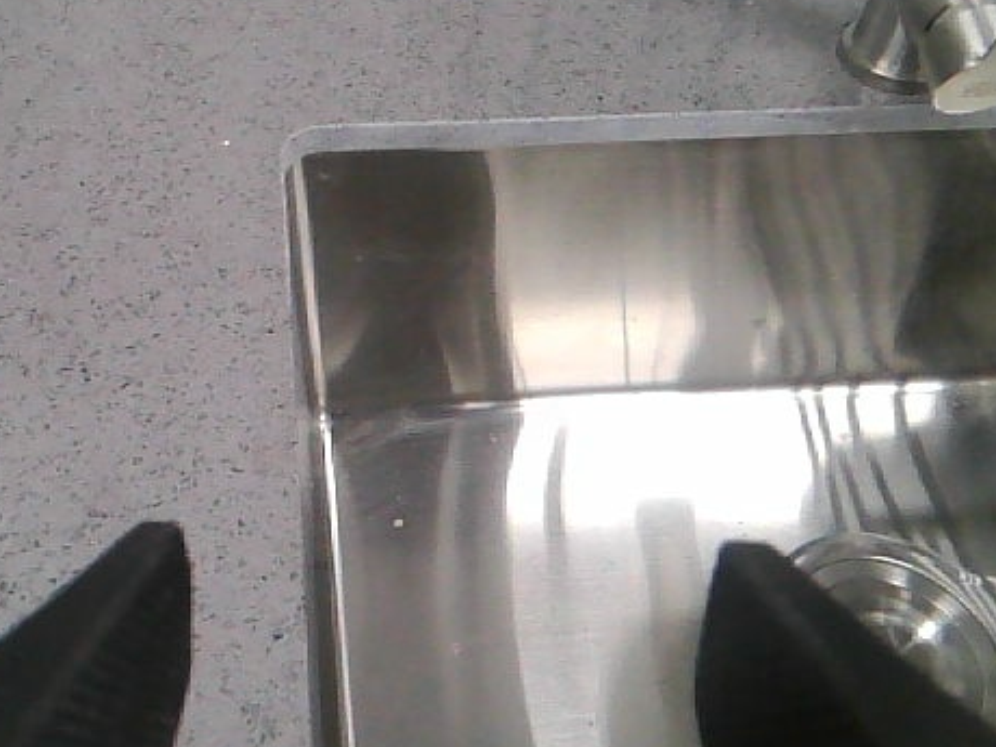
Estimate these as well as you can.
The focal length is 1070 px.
Laterally, the steel faucet at (936, 29) lies away from the gripper tips by 232 mm right.
The fingertips would draw level with the steel faucet at (936, 29) after a forward move of 350 mm.
In the eye-in-hand camera, the up/down gap between the gripper's aim and the steel faucet at (936, 29) is 11 mm up.
